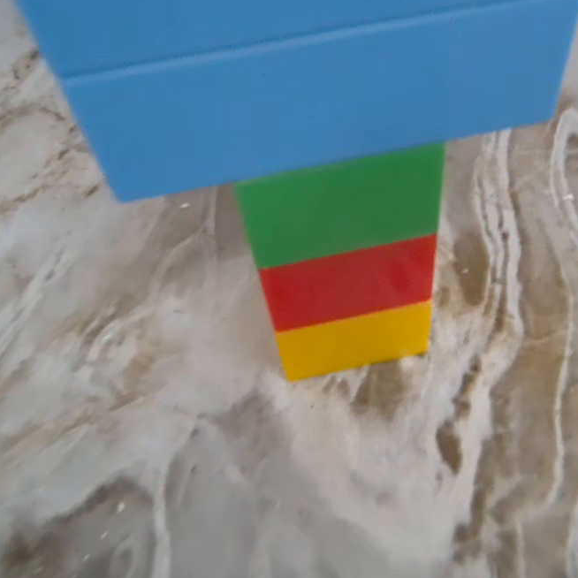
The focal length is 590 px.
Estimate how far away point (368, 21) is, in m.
0.065
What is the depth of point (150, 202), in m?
0.161
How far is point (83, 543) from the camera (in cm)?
11.5
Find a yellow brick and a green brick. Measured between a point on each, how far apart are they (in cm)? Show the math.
Yellow brick: pixel (378, 336), depth ~ 12.3 cm
Green brick: pixel (361, 203), depth ~ 9.3 cm
Gap in the image plane ~ 2.2 cm
Depth gap = 12.3 - 9.3 = 3.0 cm
Straight-line distance = sqrt(gap in the image plane**2 + depth gap**2) = sqrt(2.2**2 + 3.0**2) = 3.7 cm
